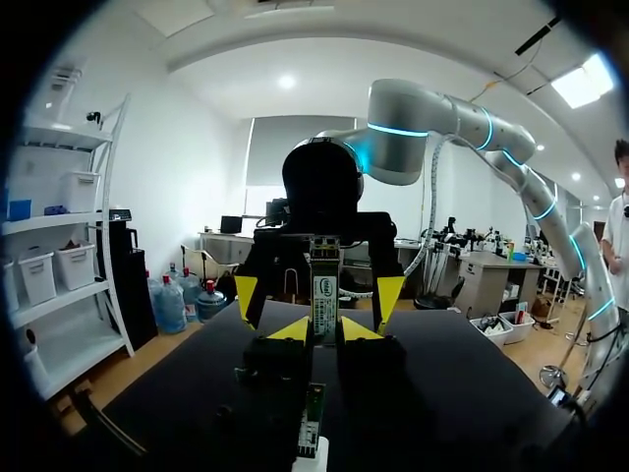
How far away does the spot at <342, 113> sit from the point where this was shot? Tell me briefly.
Roughly 2.6 m.
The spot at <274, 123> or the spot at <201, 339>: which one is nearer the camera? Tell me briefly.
Closer: the spot at <201, 339>
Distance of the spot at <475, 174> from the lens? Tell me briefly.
2.5 m, roughly.
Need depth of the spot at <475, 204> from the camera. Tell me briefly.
The depth is 2.5 m.
